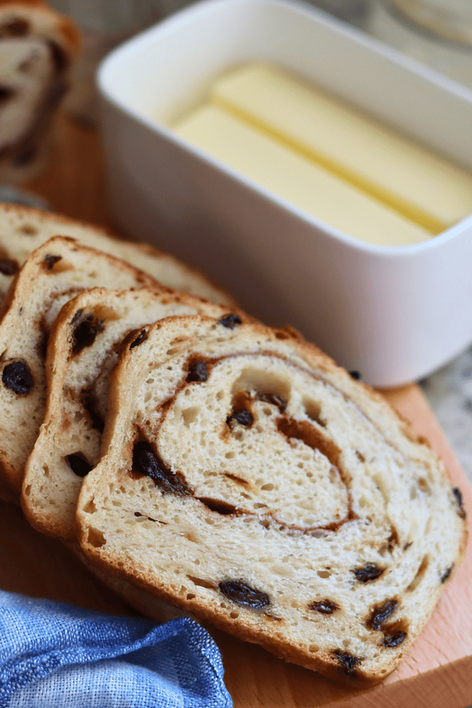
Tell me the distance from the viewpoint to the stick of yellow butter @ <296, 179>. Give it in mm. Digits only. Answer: 392
